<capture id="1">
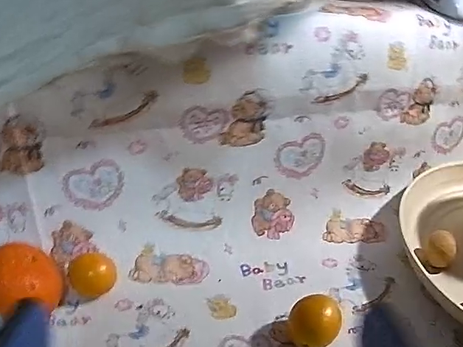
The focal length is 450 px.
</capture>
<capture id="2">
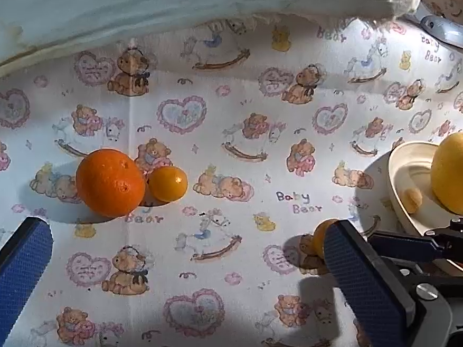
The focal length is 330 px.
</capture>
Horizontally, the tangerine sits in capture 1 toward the left.
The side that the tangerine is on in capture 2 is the left.
